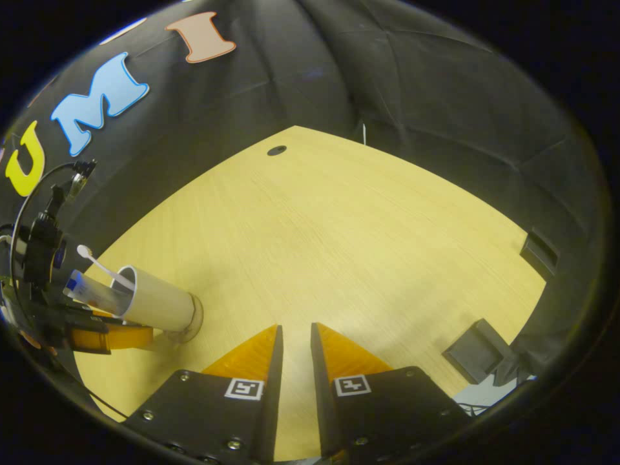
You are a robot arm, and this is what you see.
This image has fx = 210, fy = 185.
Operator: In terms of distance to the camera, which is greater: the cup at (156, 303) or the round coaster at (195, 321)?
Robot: Farther: the round coaster
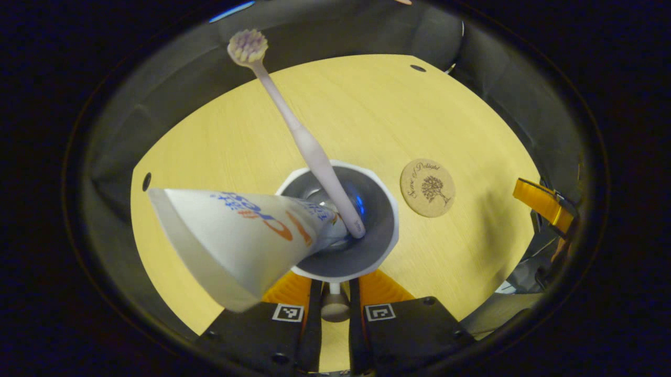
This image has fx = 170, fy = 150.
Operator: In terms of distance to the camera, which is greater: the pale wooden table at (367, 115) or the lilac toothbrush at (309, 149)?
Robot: Farther: the pale wooden table
